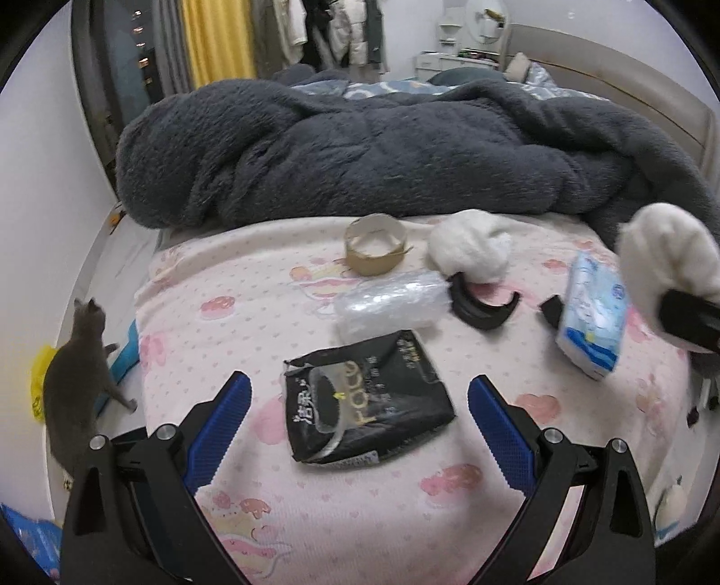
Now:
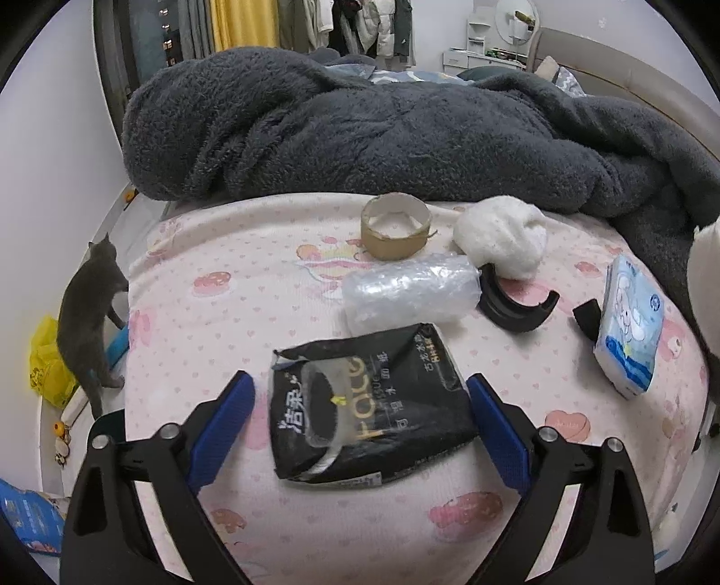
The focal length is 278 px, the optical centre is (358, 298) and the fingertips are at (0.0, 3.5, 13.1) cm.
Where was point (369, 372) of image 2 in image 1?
[362, 372]
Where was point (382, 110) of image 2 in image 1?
[358, 133]
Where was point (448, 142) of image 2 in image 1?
[419, 161]
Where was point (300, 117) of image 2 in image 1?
[283, 147]
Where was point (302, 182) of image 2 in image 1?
[289, 208]
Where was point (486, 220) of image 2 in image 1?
[454, 234]
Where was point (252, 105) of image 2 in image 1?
[239, 139]
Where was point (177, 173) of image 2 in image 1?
[173, 206]
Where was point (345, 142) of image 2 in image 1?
[325, 169]
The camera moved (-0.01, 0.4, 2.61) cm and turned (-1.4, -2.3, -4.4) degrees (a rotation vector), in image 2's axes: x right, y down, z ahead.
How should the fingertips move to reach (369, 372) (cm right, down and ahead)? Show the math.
In image 1: (362, 372)
Lens distortion: small
Without the rotation = (362, 372) rotated by (1.4, 2.3, 4.4) degrees = (368, 365)
Disparity in y = 365 - 372 = -7 px, too small to triangulate
Estimated depth: about 9.3 cm
Right of the camera = (x - centre x) * depth / focal length = (369 - 358) * 9.3 / 278 = 0.4 cm
Down from the camera = (y - centre y) * depth / focal length = (372 - 298) * 9.3 / 278 = 2.5 cm
Offset = (right, down, depth) - fingertips = (0.4, 2.5, 9.3) - (0.0, 3.5, 13.1) = (0.4, -1.0, -3.8) cm
Would the fingertips close on that exact spot? no
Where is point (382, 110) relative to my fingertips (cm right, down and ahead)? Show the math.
In image 1: (358, 133)
Lens distortion: too large to triangulate
Estimated depth: about 22.4 cm
Right of the camera: about 2.4 cm
Down from the camera: about -18.3 cm
Offset = (right, down, depth) - fingertips = (2.4, -18.3, 22.4) - (0.0, 3.5, 13.1) = (2.4, -21.8, 9.3) cm
Would the fingertips close on that exact spot? no
